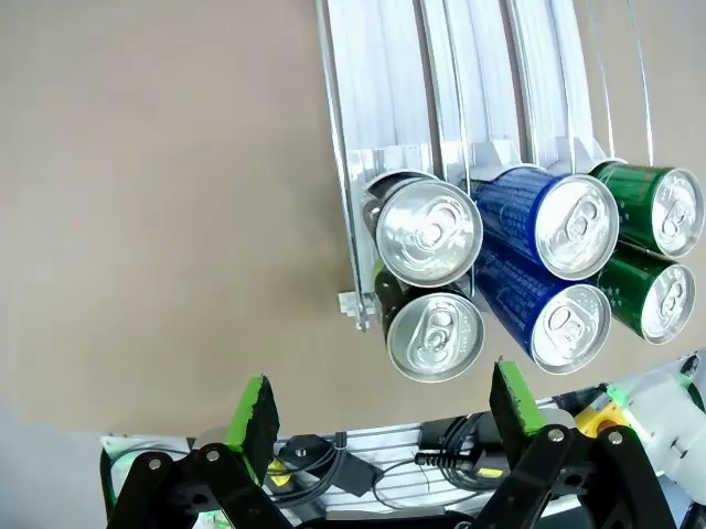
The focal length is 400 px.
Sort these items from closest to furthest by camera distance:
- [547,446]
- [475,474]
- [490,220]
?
[547,446]
[490,220]
[475,474]

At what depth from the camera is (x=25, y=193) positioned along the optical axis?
0.288 metres

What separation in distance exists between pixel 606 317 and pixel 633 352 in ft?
0.829

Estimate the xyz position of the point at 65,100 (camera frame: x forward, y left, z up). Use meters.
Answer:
(0.268, 0.256, 0.151)

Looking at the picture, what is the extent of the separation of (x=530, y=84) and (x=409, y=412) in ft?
1.023

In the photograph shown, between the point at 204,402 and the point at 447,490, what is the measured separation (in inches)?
17.40

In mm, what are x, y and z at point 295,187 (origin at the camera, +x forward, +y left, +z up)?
(301, 44, 63)

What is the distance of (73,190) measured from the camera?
0.291 meters

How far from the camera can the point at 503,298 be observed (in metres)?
0.223

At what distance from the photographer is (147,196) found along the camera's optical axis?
0.297 m

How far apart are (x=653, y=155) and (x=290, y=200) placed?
348 mm

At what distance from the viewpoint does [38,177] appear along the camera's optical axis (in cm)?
28.5

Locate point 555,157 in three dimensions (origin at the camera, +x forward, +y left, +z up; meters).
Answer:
(0.294, -0.169, 0.094)

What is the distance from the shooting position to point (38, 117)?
26.9 cm

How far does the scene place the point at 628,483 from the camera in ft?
0.219

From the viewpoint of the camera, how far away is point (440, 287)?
7.92 inches

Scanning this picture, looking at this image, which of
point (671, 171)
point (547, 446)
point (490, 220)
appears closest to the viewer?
point (547, 446)

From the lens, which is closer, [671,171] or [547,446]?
[547,446]

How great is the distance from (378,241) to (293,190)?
0.448 feet

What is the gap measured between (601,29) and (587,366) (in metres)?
0.336

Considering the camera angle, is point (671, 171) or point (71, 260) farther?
point (71, 260)

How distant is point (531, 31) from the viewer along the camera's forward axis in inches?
10.43

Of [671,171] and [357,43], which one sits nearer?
[671,171]
